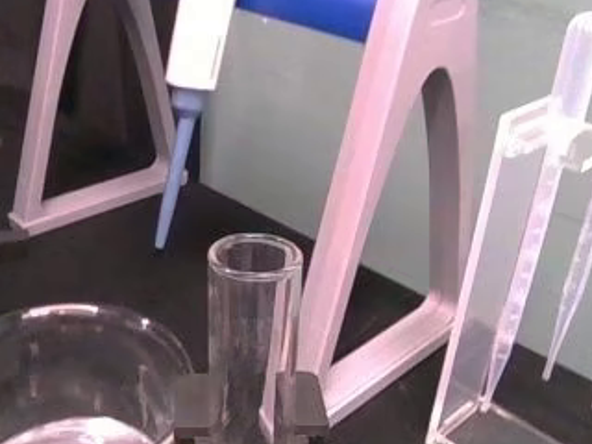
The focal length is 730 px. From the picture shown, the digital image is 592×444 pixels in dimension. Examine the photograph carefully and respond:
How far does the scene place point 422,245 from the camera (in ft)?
2.954

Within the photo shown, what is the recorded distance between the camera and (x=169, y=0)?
3.068 feet

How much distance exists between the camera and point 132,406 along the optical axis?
308mm

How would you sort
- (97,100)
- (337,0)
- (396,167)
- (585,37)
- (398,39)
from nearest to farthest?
(585,37)
(398,39)
(337,0)
(396,167)
(97,100)

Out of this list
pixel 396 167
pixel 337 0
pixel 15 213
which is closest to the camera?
pixel 337 0

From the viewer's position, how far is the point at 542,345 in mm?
846

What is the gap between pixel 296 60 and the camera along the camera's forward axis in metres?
0.911

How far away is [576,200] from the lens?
2.521 feet

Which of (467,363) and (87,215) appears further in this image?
(87,215)

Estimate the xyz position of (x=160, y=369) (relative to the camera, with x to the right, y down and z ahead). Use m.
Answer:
(-0.054, 0.059, 0.290)

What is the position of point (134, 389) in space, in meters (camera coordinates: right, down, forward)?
(-0.068, 0.070, 0.303)

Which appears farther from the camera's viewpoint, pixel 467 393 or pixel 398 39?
pixel 467 393

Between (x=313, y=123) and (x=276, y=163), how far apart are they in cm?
9.8

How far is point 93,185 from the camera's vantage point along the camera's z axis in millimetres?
625

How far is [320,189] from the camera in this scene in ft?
3.183

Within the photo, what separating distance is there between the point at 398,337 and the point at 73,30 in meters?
0.314

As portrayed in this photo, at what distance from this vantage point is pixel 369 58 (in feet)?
1.110

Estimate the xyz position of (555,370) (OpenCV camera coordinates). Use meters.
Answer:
(0.156, 0.090, 0.476)

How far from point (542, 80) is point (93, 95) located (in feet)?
1.853

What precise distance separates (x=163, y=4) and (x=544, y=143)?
2.374ft

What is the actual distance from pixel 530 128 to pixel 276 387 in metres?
0.220

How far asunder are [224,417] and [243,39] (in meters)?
0.862

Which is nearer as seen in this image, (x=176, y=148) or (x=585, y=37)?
(x=585, y=37)
